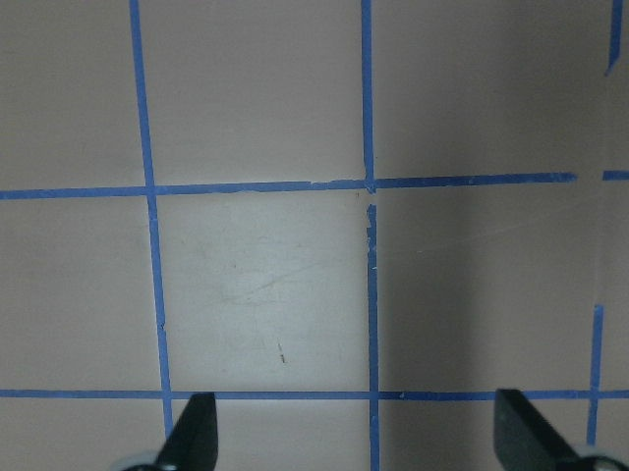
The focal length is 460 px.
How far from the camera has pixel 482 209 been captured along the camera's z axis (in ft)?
1.569

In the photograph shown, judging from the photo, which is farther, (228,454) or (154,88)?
(228,454)

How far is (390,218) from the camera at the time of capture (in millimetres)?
487

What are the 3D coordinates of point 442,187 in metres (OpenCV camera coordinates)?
(0.132, -0.052, 0.478)

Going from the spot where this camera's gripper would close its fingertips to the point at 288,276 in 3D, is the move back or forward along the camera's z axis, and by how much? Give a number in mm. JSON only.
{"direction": "forward", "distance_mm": 344}

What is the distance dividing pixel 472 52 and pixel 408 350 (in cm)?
32.1

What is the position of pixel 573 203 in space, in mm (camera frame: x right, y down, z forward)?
(265, -35, 471)

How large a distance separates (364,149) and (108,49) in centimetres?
29.0

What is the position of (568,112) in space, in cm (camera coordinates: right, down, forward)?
(25.3, -12.6, 45.8)

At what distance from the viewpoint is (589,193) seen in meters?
0.468

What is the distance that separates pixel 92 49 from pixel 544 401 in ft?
2.039

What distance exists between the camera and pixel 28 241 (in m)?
0.518

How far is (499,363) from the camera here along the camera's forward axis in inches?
19.75

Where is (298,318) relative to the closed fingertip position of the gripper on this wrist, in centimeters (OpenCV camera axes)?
(-3.4, 3.4, 35.0)

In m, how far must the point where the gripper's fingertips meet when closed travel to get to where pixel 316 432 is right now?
0.406

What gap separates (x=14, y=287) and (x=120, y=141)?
0.216 meters

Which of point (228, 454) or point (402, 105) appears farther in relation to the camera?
point (228, 454)

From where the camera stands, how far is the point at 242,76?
47.5cm

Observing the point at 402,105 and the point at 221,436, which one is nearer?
the point at 402,105

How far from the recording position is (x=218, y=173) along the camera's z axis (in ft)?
1.615

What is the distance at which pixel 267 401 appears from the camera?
52.8 cm

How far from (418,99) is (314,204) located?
5.97 inches

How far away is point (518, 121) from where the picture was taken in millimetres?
463

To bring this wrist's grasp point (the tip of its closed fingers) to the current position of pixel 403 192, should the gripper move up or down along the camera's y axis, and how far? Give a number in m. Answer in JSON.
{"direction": "up", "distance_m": 0.105}

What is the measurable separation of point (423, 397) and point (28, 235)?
483 millimetres
